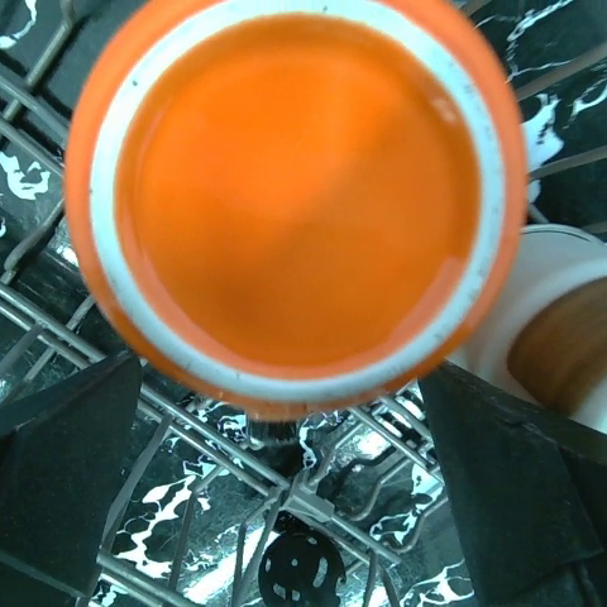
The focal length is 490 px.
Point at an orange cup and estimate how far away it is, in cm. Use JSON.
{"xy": [291, 190], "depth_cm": 8.4}
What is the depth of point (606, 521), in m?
0.07
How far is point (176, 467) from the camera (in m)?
0.23
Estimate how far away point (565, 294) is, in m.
0.13
